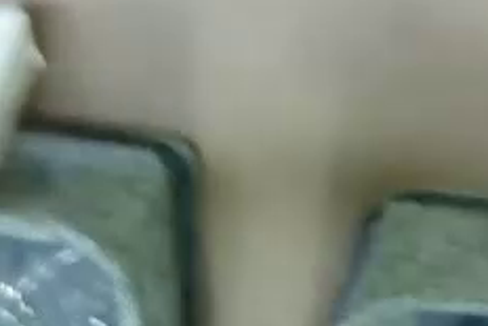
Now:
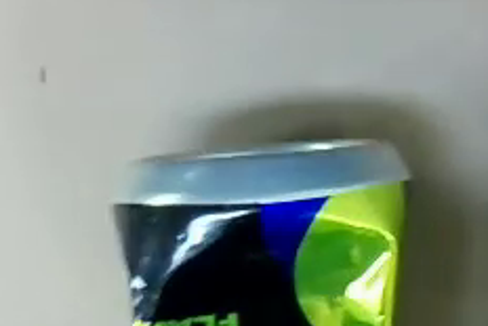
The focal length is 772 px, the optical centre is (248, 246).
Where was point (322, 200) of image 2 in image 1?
out of view
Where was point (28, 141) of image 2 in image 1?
out of view
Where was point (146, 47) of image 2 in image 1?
out of view
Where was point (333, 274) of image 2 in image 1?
out of view
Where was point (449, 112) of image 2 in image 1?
out of view
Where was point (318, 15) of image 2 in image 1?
out of view
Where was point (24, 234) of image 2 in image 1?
out of view
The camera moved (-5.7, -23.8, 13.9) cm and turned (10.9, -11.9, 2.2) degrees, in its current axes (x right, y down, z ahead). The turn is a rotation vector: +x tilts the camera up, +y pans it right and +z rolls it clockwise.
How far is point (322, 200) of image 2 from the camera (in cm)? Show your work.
In image 1: out of view, so can't triangulate
Estimated depth ≈ 11.4 cm
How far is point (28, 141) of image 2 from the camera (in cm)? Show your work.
In image 1: out of view, so can't triangulate
Estimated depth ≈ 17.5 cm
